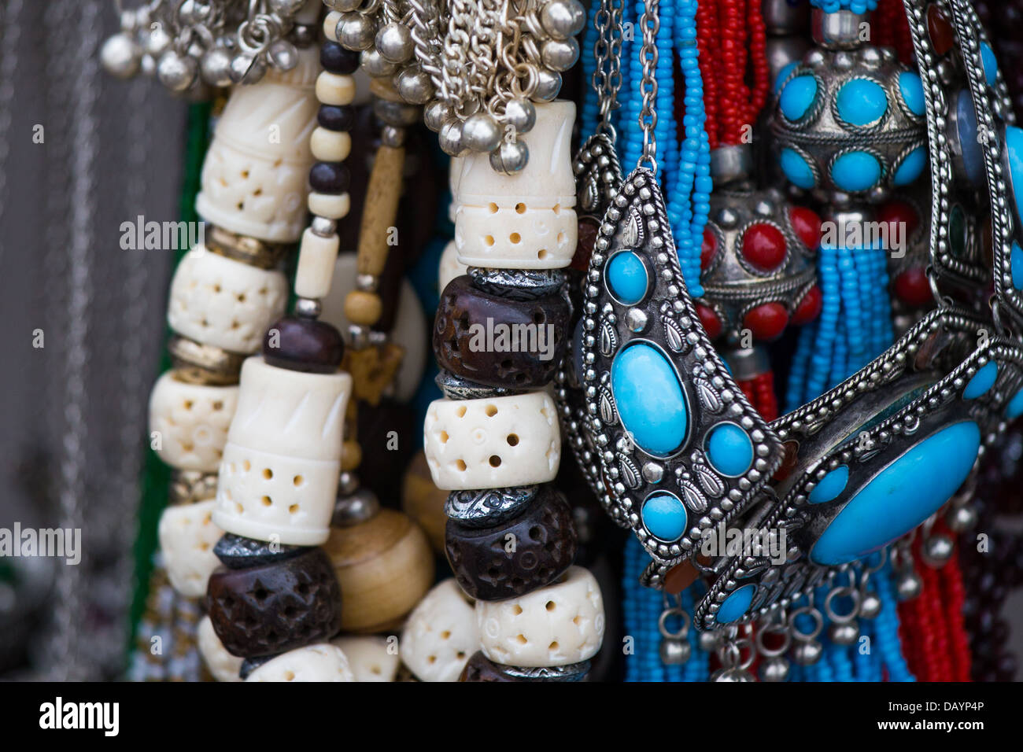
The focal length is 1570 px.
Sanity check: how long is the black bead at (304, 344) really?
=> 1.4 centimetres
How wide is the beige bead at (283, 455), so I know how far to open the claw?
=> 1.9 centimetres
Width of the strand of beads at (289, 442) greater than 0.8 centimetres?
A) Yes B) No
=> A)
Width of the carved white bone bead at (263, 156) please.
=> 1.7 centimetres
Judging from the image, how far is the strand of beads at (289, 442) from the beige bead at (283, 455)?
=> 0.2 centimetres
